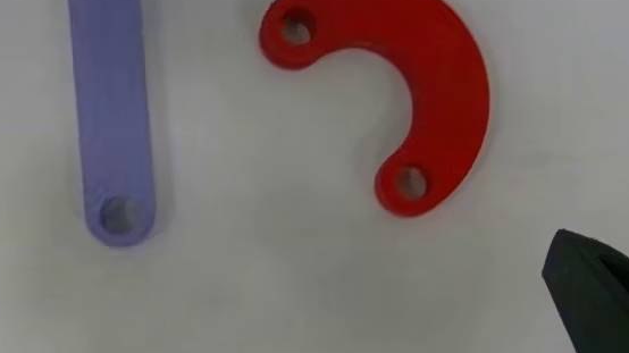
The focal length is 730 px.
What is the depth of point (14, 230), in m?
0.199
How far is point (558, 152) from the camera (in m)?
0.198
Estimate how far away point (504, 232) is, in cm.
19.8
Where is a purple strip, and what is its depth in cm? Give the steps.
Position in the image: (110, 76)
Edges: (74, 81), (145, 76)
Size in the image = sqrt((145 - 74)^2 + (81 - 76)^2) = 71 px
Real size ≈ 1.9 cm
Distance = focal length * real size / size in the image = 730 * 1.9 / 71 = 19.5 cm
